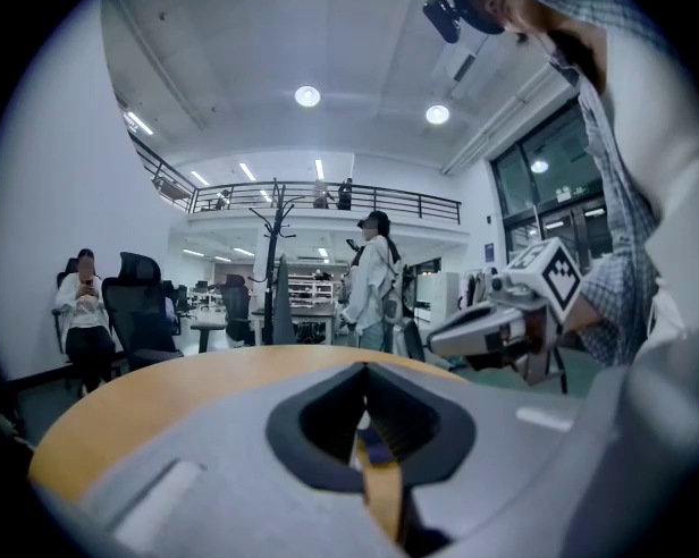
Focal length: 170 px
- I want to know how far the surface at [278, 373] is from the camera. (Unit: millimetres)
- It's 452 millimetres away.
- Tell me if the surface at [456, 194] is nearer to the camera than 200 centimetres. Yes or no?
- no
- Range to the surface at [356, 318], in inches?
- I'd say 43.2 inches.
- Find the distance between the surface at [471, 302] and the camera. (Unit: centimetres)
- Around 328.0 centimetres.
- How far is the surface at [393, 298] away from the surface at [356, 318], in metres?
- About 0.268 metres apart.
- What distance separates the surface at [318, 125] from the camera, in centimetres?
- Estimated at 311.2 centimetres.
